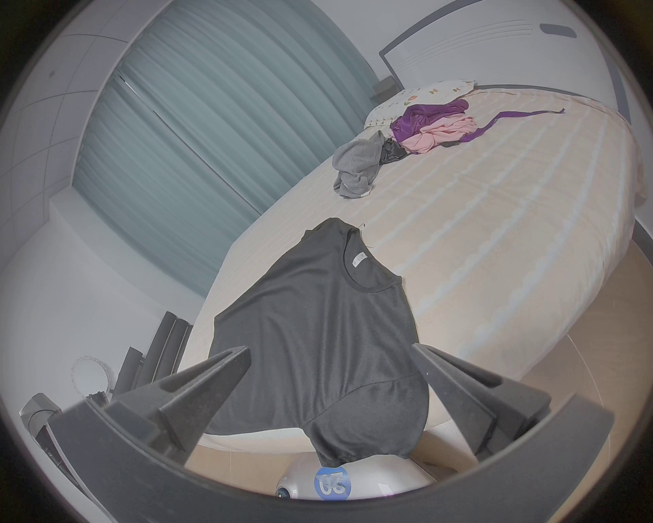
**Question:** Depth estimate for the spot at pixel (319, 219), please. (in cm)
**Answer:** 57.5cm

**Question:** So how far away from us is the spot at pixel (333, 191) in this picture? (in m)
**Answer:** 0.670m

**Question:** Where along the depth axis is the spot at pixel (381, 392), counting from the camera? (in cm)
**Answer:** 17.2cm

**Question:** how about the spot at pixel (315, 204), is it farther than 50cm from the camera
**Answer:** yes

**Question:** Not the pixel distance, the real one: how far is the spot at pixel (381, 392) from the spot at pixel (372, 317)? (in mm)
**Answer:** 103mm

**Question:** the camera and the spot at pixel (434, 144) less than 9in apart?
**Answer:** no

